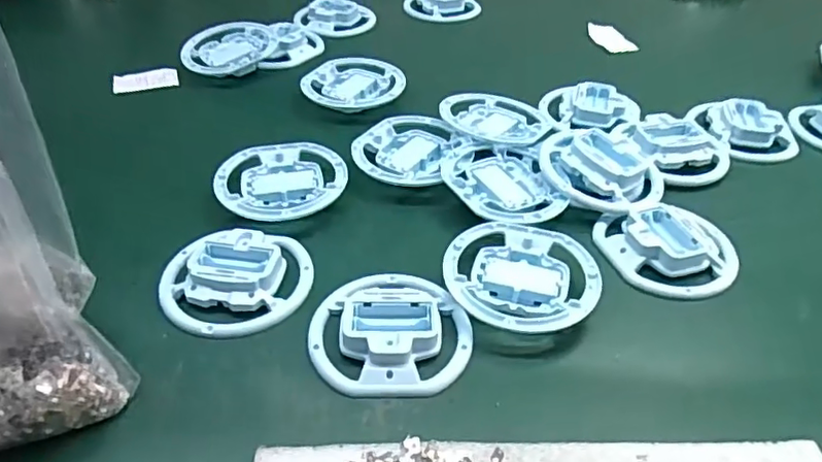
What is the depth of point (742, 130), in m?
0.58
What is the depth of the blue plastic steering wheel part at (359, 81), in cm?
64.6
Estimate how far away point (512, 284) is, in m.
0.42
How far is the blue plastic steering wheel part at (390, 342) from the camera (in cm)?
39.8
